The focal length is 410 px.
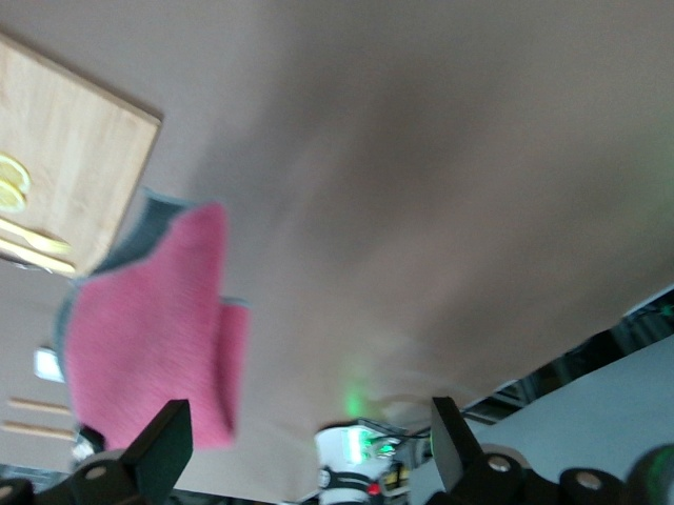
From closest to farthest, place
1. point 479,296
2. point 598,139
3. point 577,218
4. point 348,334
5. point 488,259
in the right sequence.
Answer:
point 598,139
point 577,218
point 488,259
point 479,296
point 348,334

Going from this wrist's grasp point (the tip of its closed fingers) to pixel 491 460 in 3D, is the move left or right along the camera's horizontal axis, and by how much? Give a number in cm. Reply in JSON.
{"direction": "right", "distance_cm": 5.0}

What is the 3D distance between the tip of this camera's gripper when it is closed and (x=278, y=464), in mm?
1246

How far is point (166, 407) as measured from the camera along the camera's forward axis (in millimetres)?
135

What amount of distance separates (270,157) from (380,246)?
0.216m

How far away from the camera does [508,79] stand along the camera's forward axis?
17.86 inches

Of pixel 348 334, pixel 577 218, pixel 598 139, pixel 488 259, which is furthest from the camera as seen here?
pixel 348 334

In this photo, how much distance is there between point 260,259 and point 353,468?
2.177 feet

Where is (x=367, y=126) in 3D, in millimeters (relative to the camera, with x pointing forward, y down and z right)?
(491, -154, 33)

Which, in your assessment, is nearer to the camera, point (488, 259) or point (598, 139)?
point (598, 139)

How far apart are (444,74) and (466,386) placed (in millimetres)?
718

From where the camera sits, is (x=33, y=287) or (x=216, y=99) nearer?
(x=216, y=99)

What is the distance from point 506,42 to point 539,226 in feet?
0.921

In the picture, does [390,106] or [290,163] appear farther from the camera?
[290,163]

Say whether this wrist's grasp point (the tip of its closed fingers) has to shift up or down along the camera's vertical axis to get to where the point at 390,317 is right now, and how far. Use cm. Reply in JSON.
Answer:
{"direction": "down", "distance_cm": 5.5}

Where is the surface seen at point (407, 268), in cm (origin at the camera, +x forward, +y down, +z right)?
(65.8, 2.4, 10.9)

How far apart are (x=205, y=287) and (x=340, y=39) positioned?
29.2 cm

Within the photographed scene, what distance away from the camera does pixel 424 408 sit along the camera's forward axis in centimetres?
100.4

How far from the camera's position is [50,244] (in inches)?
23.36

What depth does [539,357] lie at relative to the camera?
850 mm

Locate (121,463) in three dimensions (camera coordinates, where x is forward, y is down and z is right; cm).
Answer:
(11.0, 5.7, -6.0)

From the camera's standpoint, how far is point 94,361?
310mm

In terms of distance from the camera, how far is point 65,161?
19.64 inches

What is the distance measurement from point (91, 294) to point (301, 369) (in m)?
0.593

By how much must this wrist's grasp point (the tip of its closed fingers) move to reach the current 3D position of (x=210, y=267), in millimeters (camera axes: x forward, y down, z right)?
(162, -49, -93)

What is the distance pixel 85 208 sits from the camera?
1.804ft

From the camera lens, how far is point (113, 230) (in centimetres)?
57.8
